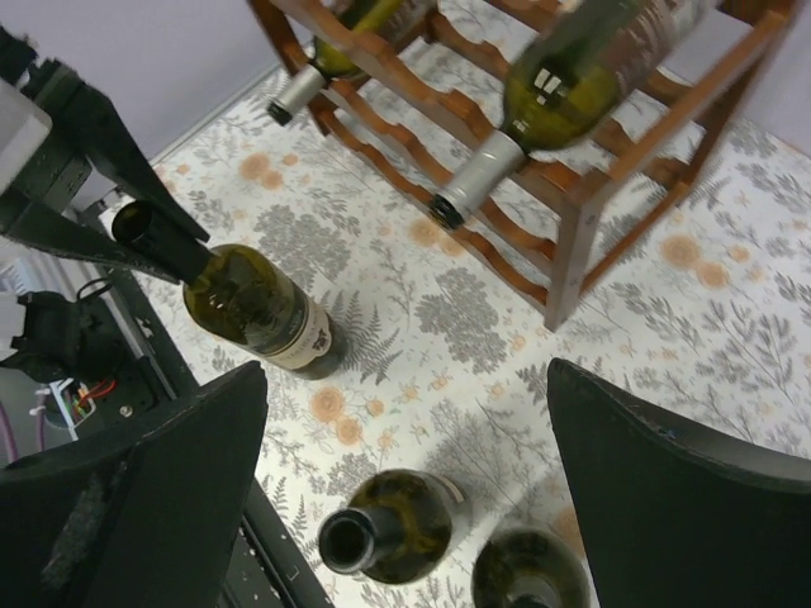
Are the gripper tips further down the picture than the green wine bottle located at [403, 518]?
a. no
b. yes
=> a. no
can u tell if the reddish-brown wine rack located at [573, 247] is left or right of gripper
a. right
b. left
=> a. right
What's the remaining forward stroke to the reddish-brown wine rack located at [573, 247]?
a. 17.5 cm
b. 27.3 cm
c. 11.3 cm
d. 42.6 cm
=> a. 17.5 cm
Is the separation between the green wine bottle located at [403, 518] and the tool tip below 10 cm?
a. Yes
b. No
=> b. No
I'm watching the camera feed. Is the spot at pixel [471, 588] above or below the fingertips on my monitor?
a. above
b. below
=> b. below
